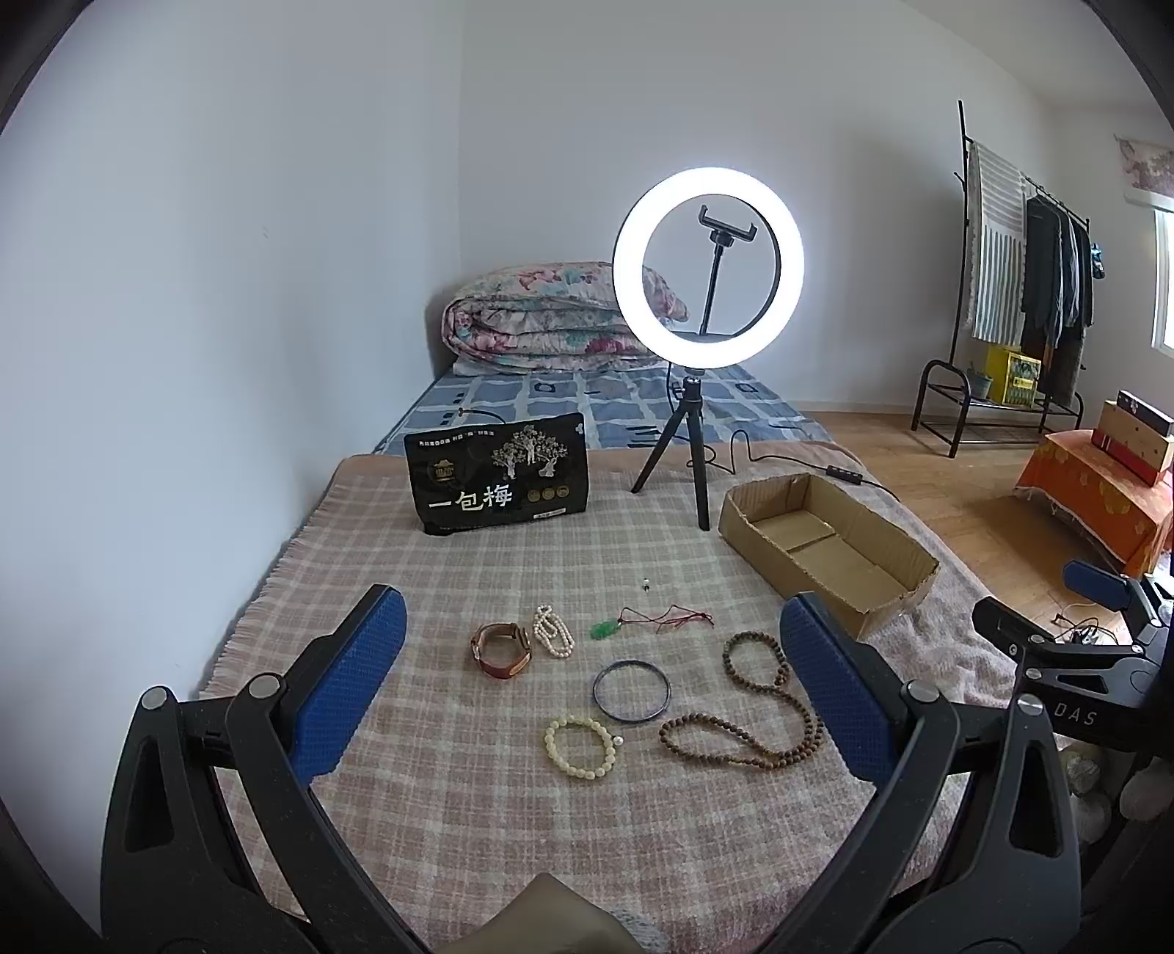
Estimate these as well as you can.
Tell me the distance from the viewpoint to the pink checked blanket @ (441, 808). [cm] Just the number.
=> 25.7
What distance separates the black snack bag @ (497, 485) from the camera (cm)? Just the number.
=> 58.6
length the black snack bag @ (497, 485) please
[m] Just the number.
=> 0.235
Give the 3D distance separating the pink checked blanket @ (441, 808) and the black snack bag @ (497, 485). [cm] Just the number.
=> 40.4
